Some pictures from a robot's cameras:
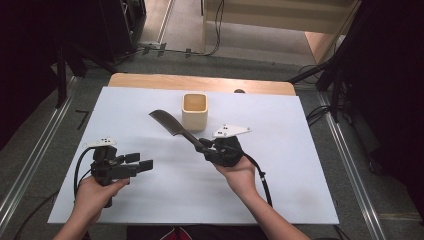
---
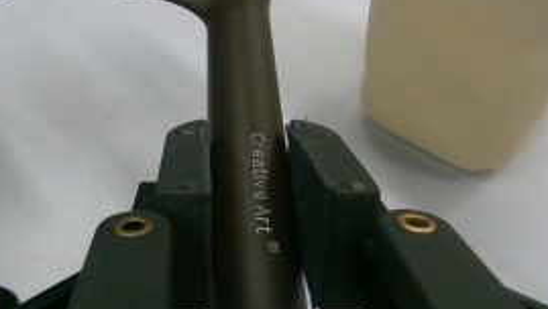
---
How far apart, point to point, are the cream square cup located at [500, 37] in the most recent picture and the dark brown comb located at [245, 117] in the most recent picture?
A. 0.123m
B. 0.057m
A.
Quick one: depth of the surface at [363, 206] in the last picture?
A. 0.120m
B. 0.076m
B.
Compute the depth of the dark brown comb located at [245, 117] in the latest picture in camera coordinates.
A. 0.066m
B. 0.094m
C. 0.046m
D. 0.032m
B.
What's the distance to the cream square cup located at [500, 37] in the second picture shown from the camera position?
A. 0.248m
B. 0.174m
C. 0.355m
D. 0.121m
B.
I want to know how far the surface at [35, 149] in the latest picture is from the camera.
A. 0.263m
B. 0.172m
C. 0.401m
A.
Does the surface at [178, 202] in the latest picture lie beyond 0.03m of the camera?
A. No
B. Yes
B.
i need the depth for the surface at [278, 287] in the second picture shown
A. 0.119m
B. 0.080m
B.
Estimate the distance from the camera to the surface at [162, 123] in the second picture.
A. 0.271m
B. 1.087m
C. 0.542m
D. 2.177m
A.
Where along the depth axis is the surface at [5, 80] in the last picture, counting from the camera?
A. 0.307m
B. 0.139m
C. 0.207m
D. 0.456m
A.
